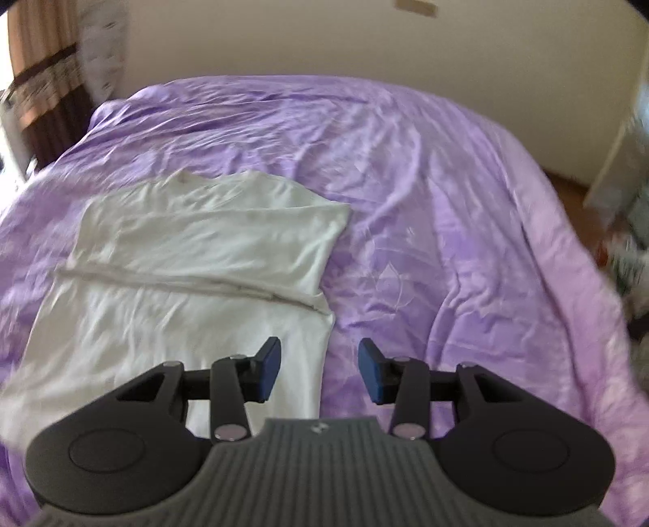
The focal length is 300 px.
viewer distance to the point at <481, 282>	0.434 metres
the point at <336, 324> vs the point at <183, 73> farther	the point at <183, 73>
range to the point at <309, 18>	1.249 metres
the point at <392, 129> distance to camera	0.729 metres
